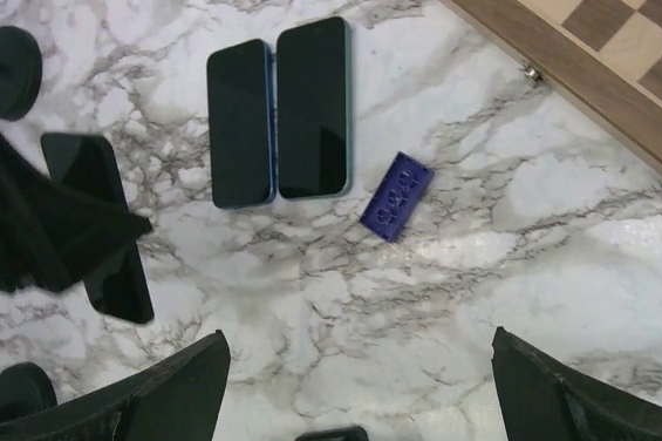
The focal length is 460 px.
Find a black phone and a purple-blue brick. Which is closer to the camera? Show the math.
Black phone: pixel (82, 163), depth ~ 31.1 cm
Purple-blue brick: pixel (407, 178), depth ~ 35.3 cm
Depths: 31.1 < 35.3
Answer: black phone
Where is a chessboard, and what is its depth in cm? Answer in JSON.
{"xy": [657, 69], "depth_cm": 27.1}
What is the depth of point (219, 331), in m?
0.442
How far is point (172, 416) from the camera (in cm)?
10.9
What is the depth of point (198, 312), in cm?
45.3
